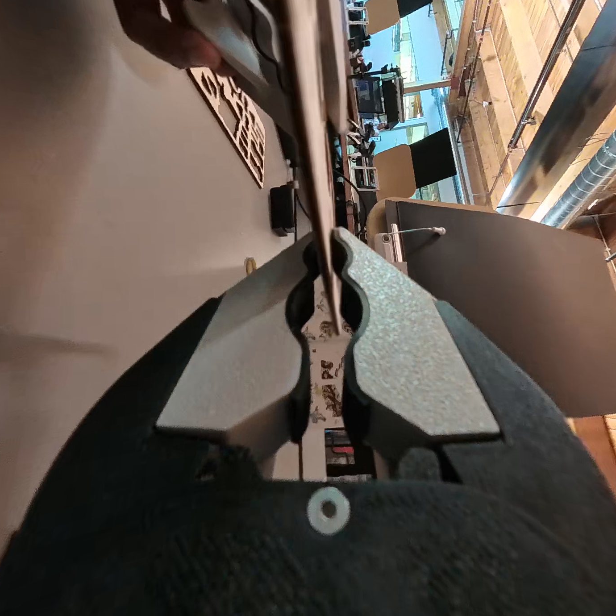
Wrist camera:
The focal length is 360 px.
The black box near 281,214 lies at a distance from point 197,61 of about two hundred ninety-one millimetres.
The distance between the lens and the black box near 281,214 is four hundred forty-eight millimetres.
The camera sees the cut-out wooden sheet near 237,122 at a depth of three hundred fifty-six millimetres.
The picture puts point 427,406 at a depth of seventy millimetres.
The distance from the camera to point 335,339 is three hundred ninety-nine millimetres.
With point 197,61 set to zero depth, point 349,194 sits at one thousand two hundred seventy-five millimetres.
The cut-out wooden sheet near 237,122 and point 192,561 are three hundred eighty-five millimetres apart.
